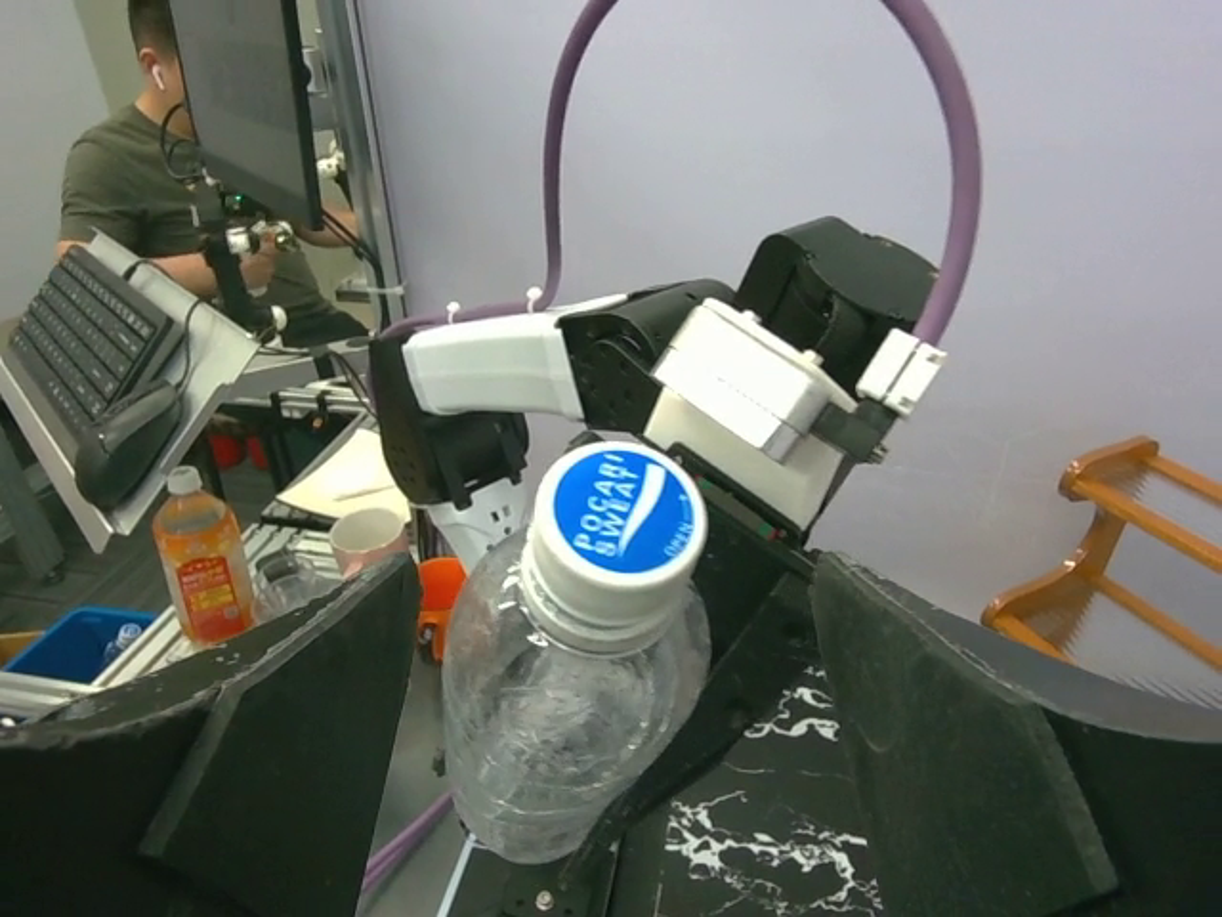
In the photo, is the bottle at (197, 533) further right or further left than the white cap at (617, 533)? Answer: left
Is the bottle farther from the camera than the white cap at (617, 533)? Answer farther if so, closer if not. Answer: farther
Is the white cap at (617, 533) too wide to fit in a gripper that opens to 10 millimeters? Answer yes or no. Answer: yes
